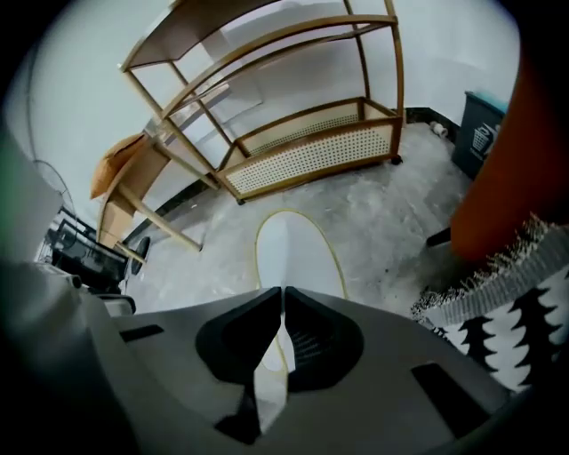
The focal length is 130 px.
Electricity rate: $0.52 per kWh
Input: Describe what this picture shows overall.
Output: A wrist or gripper camera looks down at a grey floor, with black gripper jaws in front and a white, yellow-edged oval shape beyond them. A wooden rack with woven panels stands against a pale wall, next to a small wooden piece of furniture with an orange cushion. On the right are a dark bin, a large reddish-orange object and a fringed black and white cloth.
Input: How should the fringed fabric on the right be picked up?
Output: Gently pinch a fold, avoiding the loose fringe.
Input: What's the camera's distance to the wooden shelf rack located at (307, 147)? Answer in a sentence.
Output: That's 37.1 centimetres.
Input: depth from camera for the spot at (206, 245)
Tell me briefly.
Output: Maybe 56.6 centimetres.
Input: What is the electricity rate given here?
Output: The electricity rate is $0.52 per kWh.
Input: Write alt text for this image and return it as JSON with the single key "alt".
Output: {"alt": "Fisheye view past black gripper jaws toward a wooden rack with woven panels on a grey floor"}
